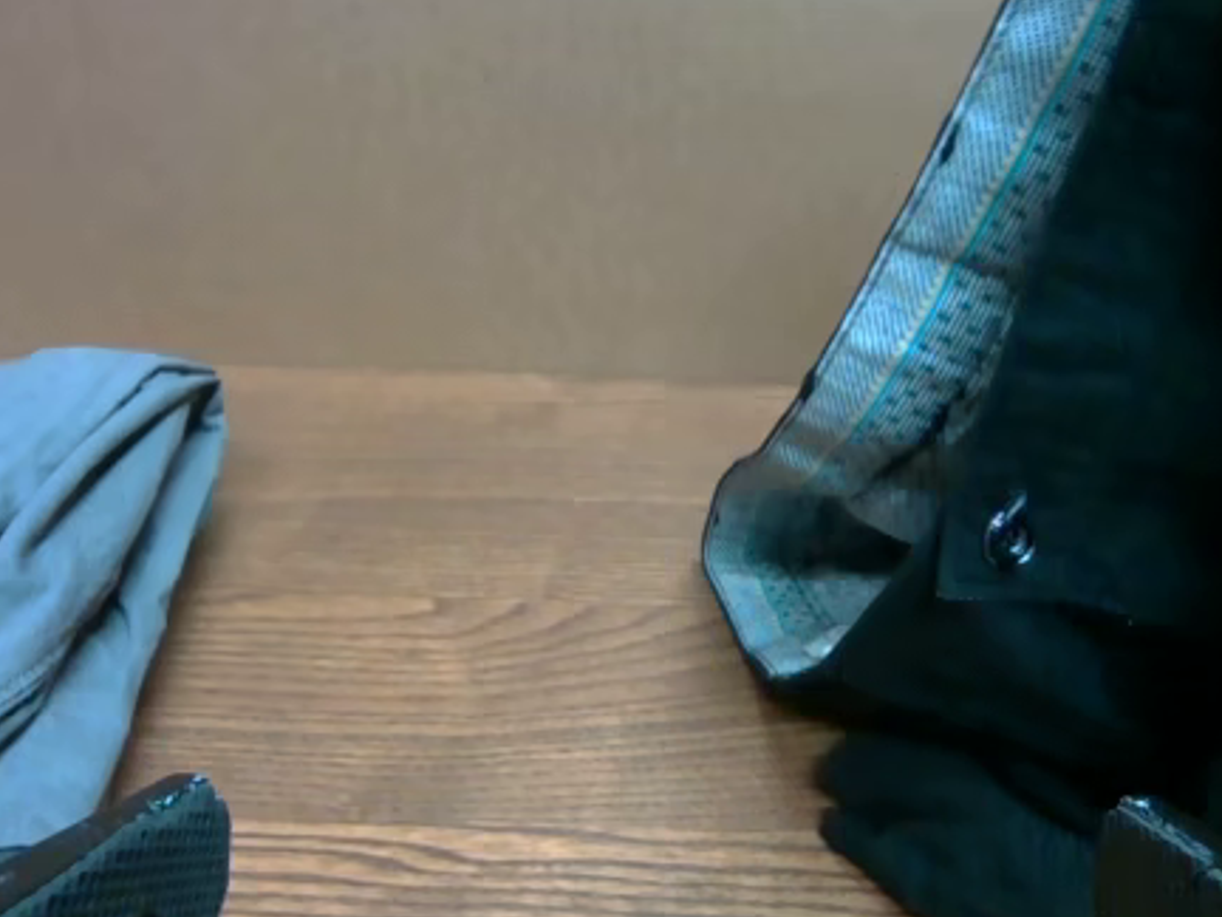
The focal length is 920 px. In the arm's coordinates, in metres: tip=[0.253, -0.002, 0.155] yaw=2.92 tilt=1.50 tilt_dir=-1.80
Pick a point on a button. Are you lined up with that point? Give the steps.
Button: pixel (1008, 527)
Going straight down, the gripper lands: below the image
Error right in the image: about 0.083 m
Error up in the image: about 0.121 m
Image right, in the arm's axes = (cos(yaw), sin(yaw)) = (cos(2.92), sin(2.92)) = (-0.976, 0.220)
Image up, in the arm's axes = (-sin(yaw), cos(yaw)) = (-0.220, -0.976)
Move = error right * image right + error up * image up = 0.083 * (-0.976, 0.220) + 0.121 * (-0.220, -0.976) = (-0.108, -0.100) m
New position = tip + move = (0.253, -0.002) + (-0.108, -0.100) = (0.145, -0.102) m
Distance to move = sqrt((-0.108)^2 + (-0.100)^2) = 0.147 m
Lined up (within 0.02 m)? 0.147 >= 0.02, so no
